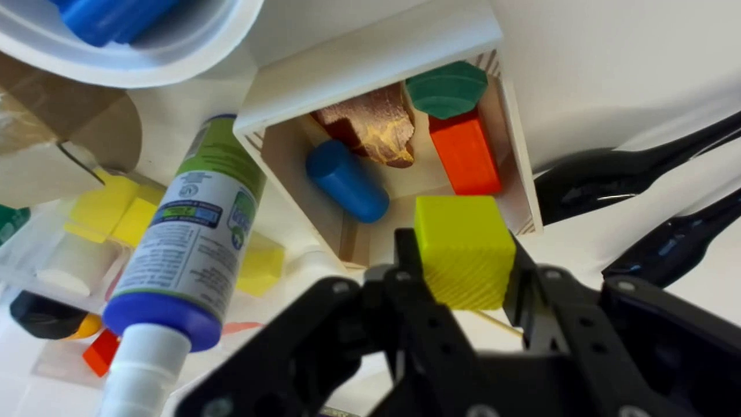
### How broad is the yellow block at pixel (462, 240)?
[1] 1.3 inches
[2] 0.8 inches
1

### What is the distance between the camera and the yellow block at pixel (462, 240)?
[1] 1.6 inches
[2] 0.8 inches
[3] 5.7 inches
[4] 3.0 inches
3

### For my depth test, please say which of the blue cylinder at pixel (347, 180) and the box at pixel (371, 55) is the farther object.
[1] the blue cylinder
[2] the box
1

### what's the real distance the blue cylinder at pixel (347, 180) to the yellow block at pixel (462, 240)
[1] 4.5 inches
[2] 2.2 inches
1

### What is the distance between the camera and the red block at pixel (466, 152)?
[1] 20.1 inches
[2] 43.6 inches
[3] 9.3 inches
3

